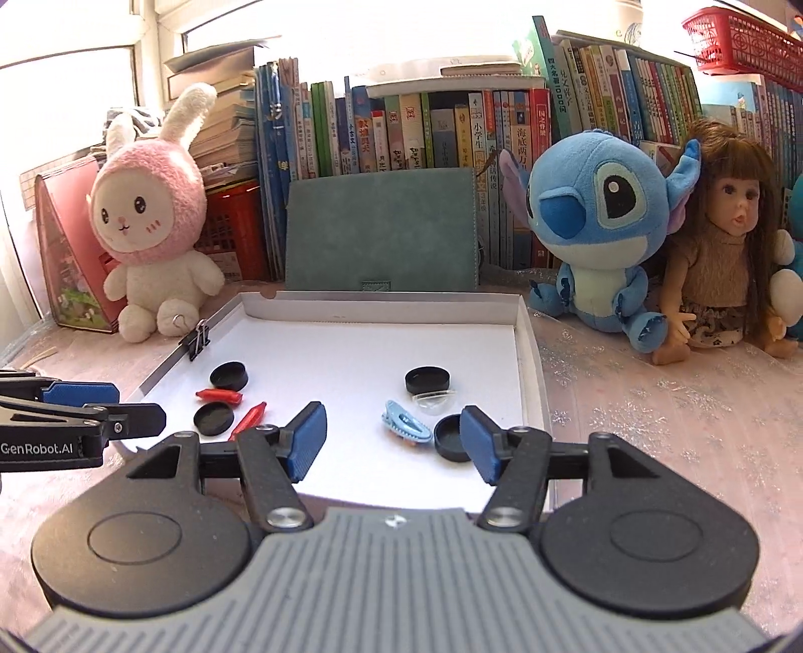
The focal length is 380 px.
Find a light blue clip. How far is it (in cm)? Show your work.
Pixel: (397, 418)
Opposite edges: (385, 409), (426, 442)
Apparent span = √((426 − 385)² + (442 − 409)²) = 53 px
Physical span ≈ 3.5 cm
Distance = focal length × physical span / apparent span = 380 × 3.5 / 53 = 25.1 cm
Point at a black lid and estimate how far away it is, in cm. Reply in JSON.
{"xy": [447, 429], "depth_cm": 23.2}
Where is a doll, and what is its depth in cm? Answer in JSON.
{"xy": [715, 293], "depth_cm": 27.5}
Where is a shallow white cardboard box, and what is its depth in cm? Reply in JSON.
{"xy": [339, 350], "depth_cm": 33.5}
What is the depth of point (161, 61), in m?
0.56
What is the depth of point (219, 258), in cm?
47.8
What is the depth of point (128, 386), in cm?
29.7
